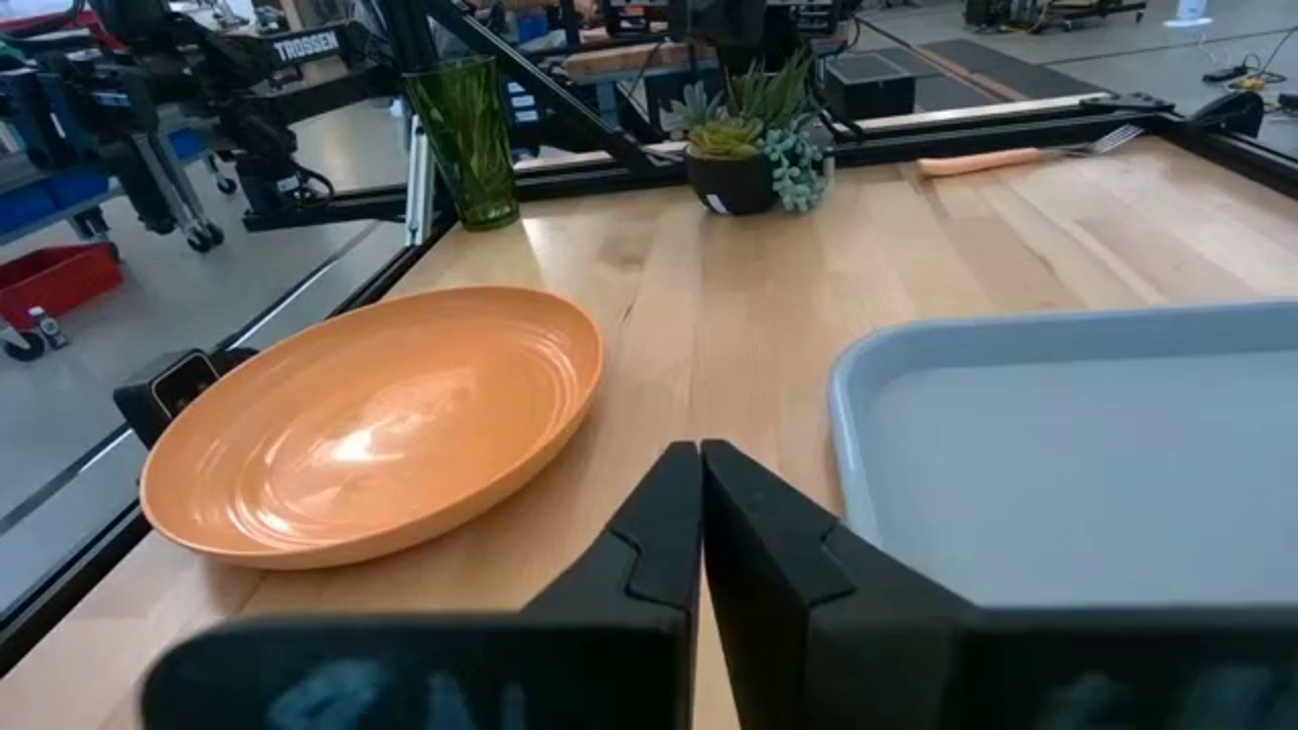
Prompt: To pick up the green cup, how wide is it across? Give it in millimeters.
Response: 77 millimetres

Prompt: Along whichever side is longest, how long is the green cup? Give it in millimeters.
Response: 165 millimetres

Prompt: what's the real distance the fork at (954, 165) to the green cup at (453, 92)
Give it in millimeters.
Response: 489 millimetres

